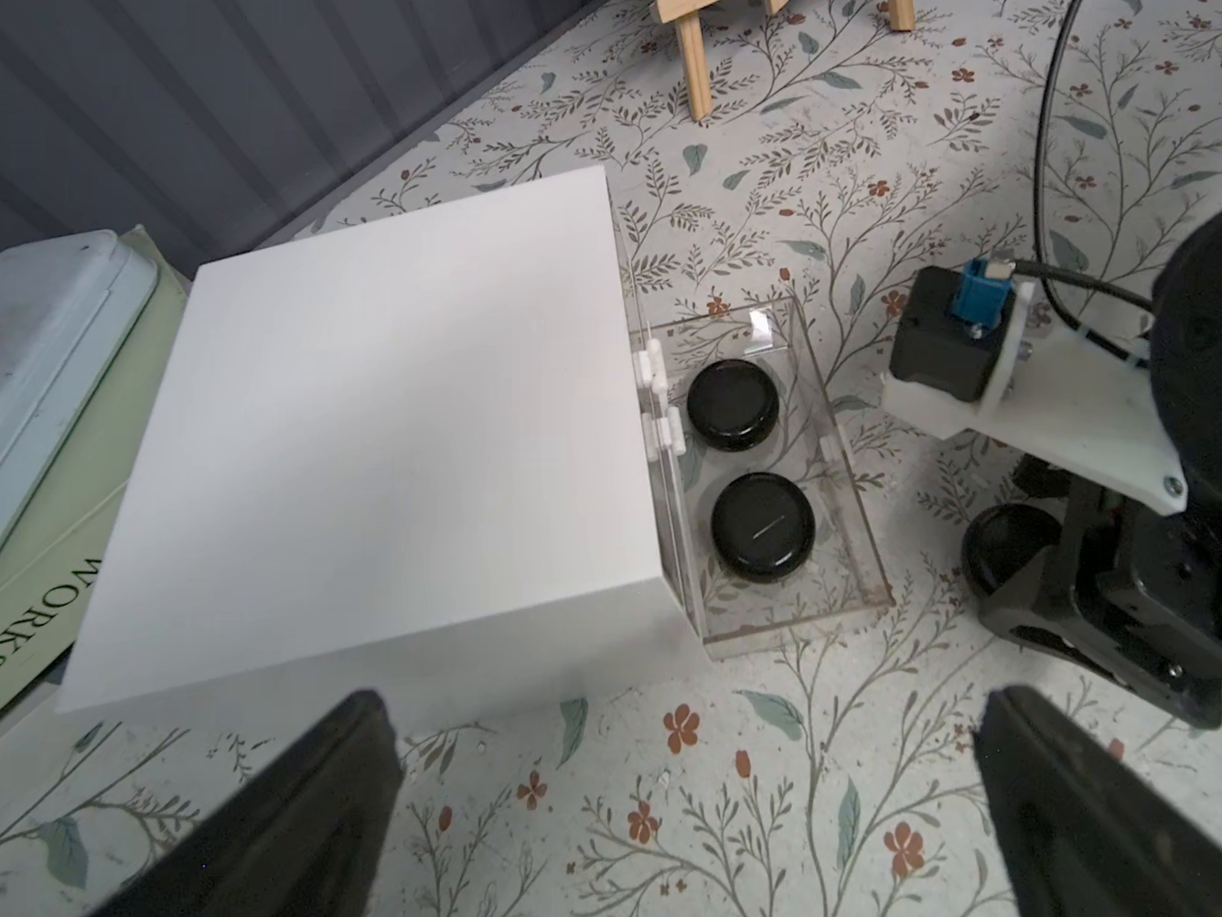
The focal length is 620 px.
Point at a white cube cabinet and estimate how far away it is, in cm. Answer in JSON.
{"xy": [392, 441], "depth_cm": 18.8}
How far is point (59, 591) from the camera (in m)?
0.258
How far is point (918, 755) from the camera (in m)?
0.251
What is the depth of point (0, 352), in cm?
26.7
